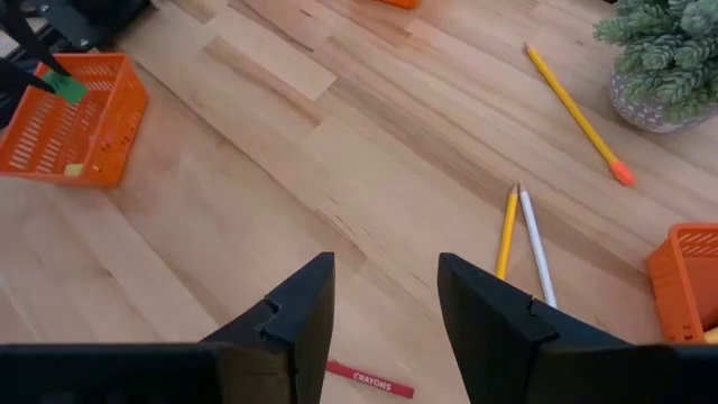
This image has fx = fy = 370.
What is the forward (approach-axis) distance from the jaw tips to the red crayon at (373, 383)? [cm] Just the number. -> 13.2
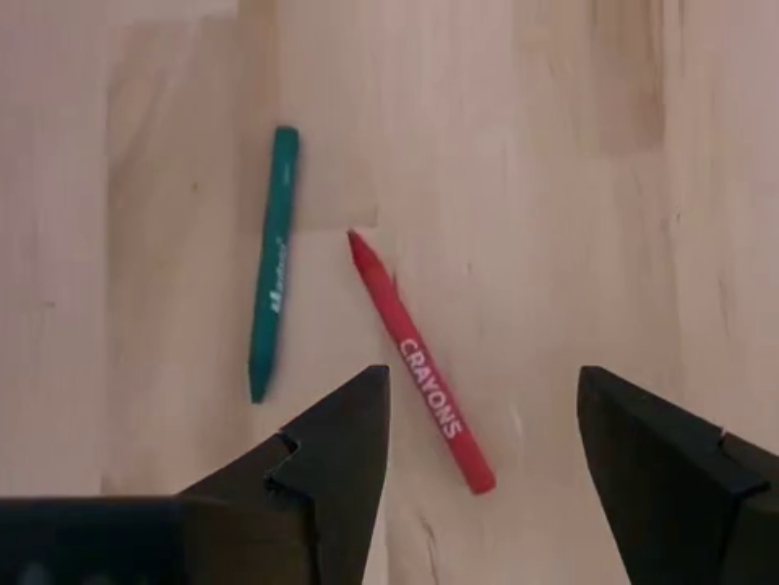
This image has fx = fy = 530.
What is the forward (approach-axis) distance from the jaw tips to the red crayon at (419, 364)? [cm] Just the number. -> 4.6
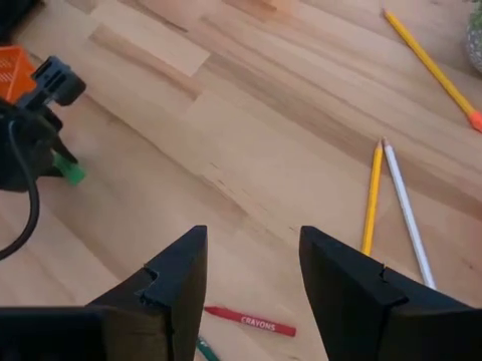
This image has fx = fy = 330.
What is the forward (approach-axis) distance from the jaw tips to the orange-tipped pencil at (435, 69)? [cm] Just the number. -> 26.6
